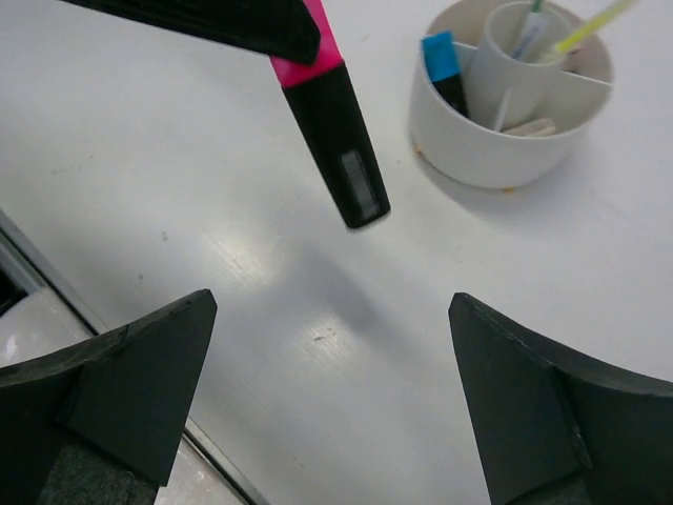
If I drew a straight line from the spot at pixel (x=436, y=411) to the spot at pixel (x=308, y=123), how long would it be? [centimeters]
It's about 23.8 cm.
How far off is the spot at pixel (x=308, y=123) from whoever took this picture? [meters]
Its depth is about 0.171 m.
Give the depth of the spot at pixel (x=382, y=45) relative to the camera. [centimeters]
The spot at pixel (x=382, y=45) sits about 44.5 cm away.
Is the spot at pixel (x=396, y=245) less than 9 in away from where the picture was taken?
No.
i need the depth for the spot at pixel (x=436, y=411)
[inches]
I'd say 12.2 in.
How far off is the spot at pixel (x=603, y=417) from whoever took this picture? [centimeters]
About 6.0 cm from the camera.
